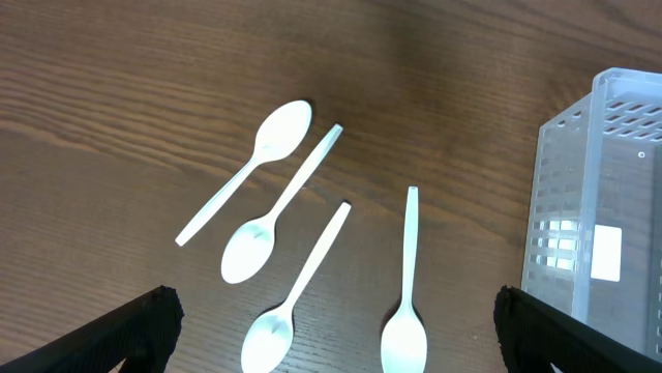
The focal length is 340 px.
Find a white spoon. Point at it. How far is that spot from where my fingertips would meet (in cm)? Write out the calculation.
Where the fingertips would meet: at (330, 306), depth ≈ 9.5 cm
White spoon: at (249, 248), depth ≈ 29.4 cm
Ahead = object depth - fingertip depth = 29.4 - 9.5 = 19.9 cm
Right of the fingertips ≈ -7.2 cm
Down from the fingertips ≈ 1.9 cm
Distance = √(ahead² + right² + down²) = √(19.9² + (-7.2)² + 1.9²) = 21.2 cm
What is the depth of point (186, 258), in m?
0.296
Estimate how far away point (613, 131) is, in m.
0.282
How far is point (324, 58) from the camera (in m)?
0.314
